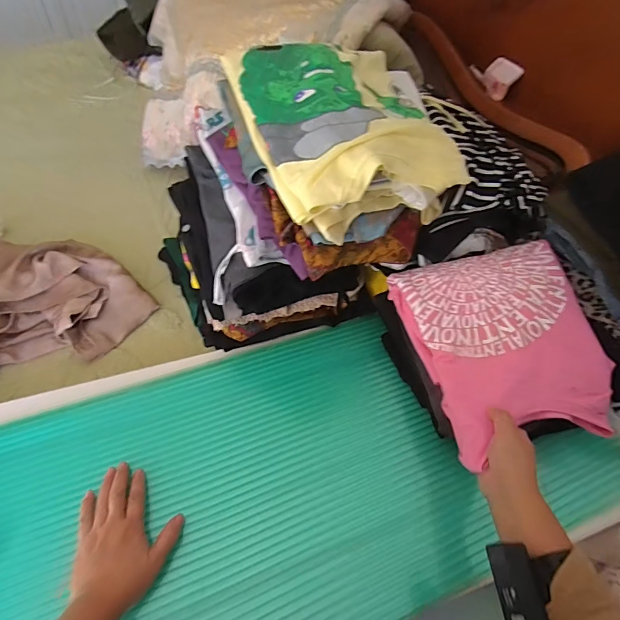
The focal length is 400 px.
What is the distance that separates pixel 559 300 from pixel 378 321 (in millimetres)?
274

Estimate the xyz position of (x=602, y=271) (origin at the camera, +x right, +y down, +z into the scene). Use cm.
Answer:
(41.4, -5.5, 56.6)

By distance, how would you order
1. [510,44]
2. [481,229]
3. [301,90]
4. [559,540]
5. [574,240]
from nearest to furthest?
[559,540]
[301,90]
[574,240]
[481,229]
[510,44]

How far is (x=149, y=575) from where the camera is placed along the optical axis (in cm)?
43.9

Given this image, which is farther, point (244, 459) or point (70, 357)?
point (70, 357)

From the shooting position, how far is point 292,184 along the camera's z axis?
47.1 centimetres

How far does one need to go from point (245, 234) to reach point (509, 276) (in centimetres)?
39.1

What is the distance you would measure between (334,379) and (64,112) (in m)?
1.265

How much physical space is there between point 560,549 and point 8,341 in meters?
0.828

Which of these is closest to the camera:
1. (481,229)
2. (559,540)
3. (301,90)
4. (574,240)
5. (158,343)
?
(559,540)

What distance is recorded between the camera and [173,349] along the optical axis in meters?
0.735

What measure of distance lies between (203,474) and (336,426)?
0.200 meters

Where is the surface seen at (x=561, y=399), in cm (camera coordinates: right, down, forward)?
(32.7, 11.6, 52.1)

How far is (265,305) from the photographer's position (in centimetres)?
63.9

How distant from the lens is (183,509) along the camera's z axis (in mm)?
521

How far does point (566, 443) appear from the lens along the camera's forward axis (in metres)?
0.611

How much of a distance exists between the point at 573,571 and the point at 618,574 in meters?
0.278

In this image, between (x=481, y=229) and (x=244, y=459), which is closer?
(x=244, y=459)

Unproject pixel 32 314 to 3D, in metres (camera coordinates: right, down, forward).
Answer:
(-0.503, 0.009, 0.724)

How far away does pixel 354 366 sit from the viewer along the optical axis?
2.118ft

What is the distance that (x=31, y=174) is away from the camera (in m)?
1.187

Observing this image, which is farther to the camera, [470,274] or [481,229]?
[481,229]

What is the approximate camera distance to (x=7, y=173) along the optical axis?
1.163m
